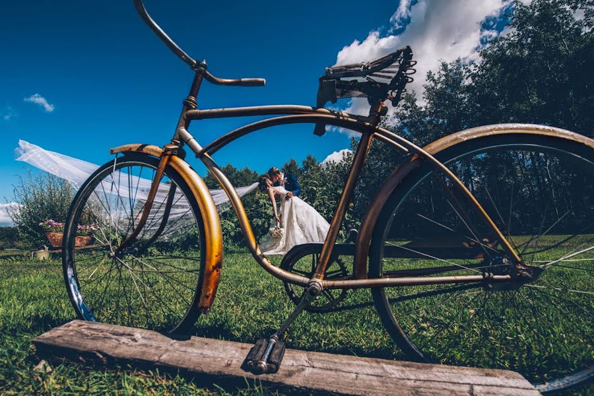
Can you tell if the front fender at (207, 220) is closer to the camera than the flower planter?
a) Yes b) No
a) Yes
Between point (399, 85) and point (280, 187), what's closest to the camera?
a) point (280, 187) b) point (399, 85)
b) point (399, 85)
Between point (435, 156) and point (293, 215), how much farther out is the latter?
a) 155 centimeters b) 227 centimeters c) 333 centimeters
c) 333 centimeters
how far is it the front fender at (207, 220) to the flower planter at (59, 236)
a) 152 centimeters b) 247 centimeters c) 402 centimeters
c) 402 centimeters
